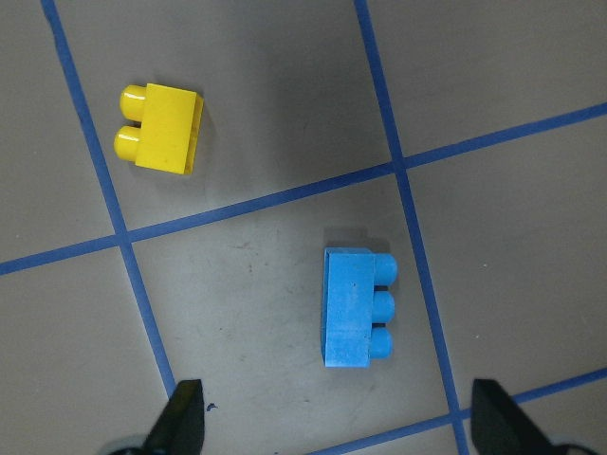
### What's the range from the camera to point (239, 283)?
34.8 cm.

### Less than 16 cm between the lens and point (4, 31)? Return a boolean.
False

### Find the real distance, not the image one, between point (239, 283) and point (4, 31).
24.9 cm.

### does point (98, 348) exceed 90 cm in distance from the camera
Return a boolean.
False

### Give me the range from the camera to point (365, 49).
33.3 cm.

